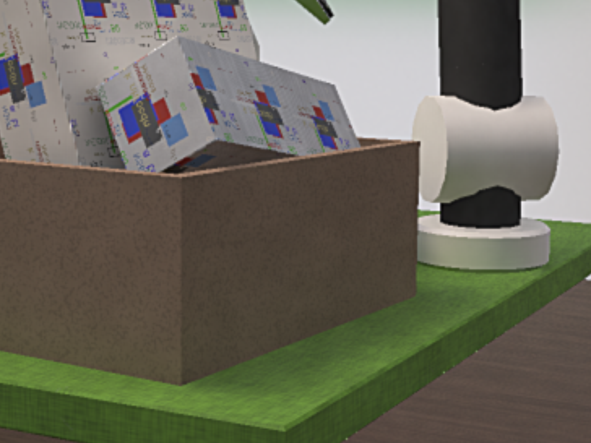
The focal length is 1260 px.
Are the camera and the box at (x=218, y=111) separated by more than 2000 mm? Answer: no
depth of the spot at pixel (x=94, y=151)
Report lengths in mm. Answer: 786 mm
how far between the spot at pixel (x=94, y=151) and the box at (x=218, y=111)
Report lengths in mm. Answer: 85 mm
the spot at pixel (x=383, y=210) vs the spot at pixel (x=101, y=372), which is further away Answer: the spot at pixel (x=383, y=210)
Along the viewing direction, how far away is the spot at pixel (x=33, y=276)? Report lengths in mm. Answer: 770 mm
